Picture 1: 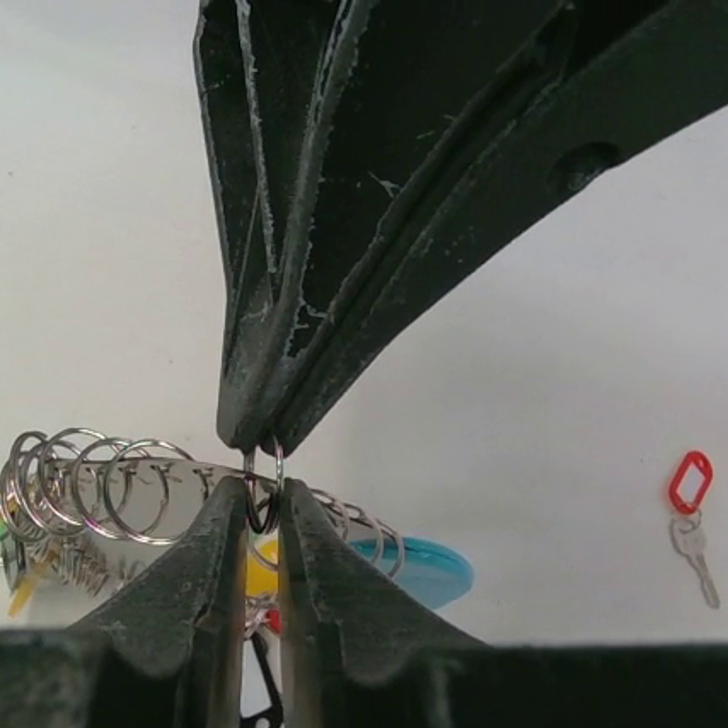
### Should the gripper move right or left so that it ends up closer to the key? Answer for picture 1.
Right

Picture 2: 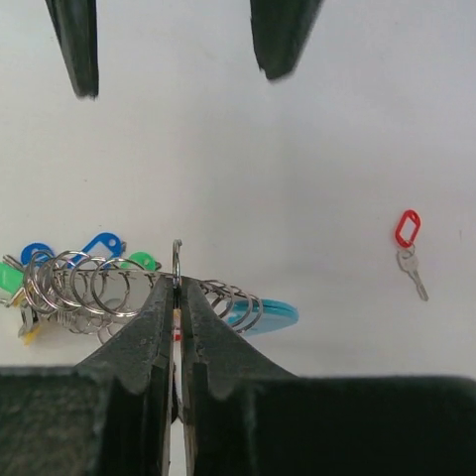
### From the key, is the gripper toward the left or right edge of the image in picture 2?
Left

